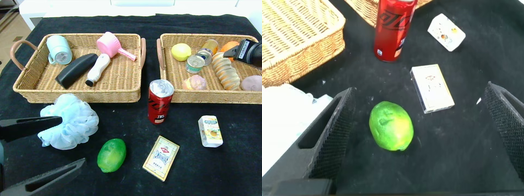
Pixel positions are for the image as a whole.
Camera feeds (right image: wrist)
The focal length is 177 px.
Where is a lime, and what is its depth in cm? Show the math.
Pixel: (391, 126)
Opposite edges: (391, 102), (391, 150)
Apparent span = 150 − 102 = 48 px
Actual span ≈ 7.3 cm
Distance from the camera = focal length × actual span / apparent span = 177 × 7.3 / 48 = 26.9 cm
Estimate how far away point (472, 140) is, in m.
0.345
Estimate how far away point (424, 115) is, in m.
0.341
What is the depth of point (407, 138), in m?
0.260
